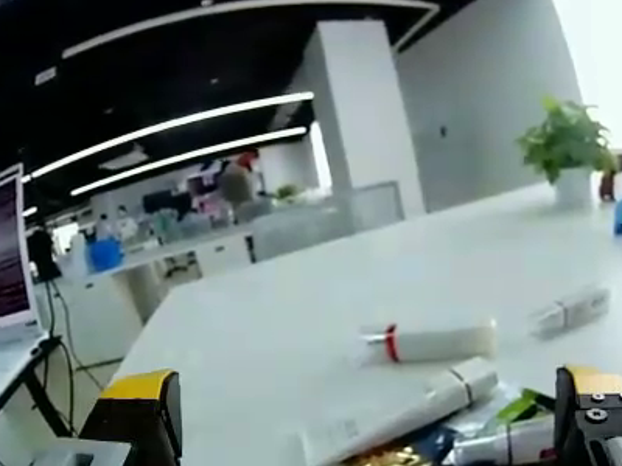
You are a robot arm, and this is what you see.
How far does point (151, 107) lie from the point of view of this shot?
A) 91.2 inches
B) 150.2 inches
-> B
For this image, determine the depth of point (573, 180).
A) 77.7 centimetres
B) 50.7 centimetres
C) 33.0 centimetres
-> A
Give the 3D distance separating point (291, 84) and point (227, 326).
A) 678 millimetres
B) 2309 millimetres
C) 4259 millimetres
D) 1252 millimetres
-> C
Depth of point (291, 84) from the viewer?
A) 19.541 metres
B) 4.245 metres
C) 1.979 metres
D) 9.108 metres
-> B
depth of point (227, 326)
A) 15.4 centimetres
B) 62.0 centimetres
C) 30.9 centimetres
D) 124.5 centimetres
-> B
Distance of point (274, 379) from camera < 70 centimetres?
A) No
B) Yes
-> B
